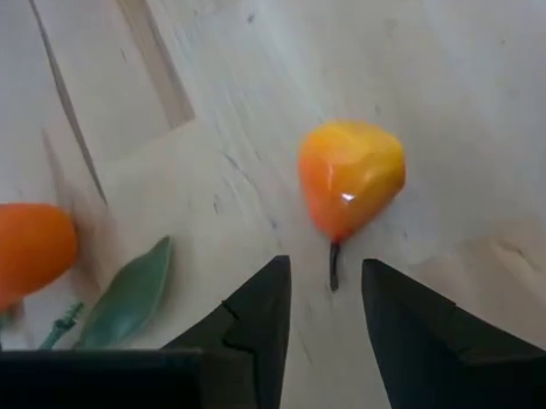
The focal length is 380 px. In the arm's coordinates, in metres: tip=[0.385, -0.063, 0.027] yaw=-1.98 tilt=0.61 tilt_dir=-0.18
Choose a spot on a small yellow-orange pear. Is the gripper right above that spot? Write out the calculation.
Small yellow-orange pear: pixel (350, 178)
Going straight down, the gripper lands at: (330, 275)
Offset right in the picture ≈ 0.008 m
Offset up in the picture ≈ 0.024 m
Picture right, in the arm's axes = (cos(yaw), sin(yaw)) = (cos(-1.98), sin(-1.98)) = (-0.398, -0.917)
Picture up, in the arm's axes = (-sin(yaw), cos(yaw)) = (0.917, -0.398)
Move = offset right × picture right + offset up × picture up = 0.008 × (-0.398, -0.917) + 0.024 × (0.917, -0.398) = (0.019, -0.017) m
Goal = tip + move = (0.385, -0.063) + (0.019, -0.017) = (0.404, -0.080) m
Length of the move = √(0.019² + (-0.017)²) = 0.025 m
Lined up (within 0.02 m)? 0.025 ≥ 0.02, so no
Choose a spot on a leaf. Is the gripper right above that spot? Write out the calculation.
Leaf: pixel (135, 297)
Going straight down, the gripper lands at: (330, 275)
Offset right in the picture ≈ -0.066 m
Offset up in the picture ≈ -0.007 m
Picture right, in the arm's axes = (cos(yaw), sin(yaw)) = (cos(-1.98), sin(-1.98)) = (-0.398, -0.917)
Picture up, in the arm's axes = (-sin(yaw), cos(yaw)) = (0.917, -0.398)
Move = offset right × picture right + offset up × picture up = -0.066 × (-0.398, -0.917) + (-0.007) × (0.917, -0.398) = (0.020, 0.063) m
Goal = tip + move = (0.385, -0.063) + (0.020, 0.063) = (0.405, 0.000) m
Length of the move = √(0.020² + 0.063²) = 0.066 m
Lined up (within 0.02 m)? 0.066 ≥ 0.02, so no
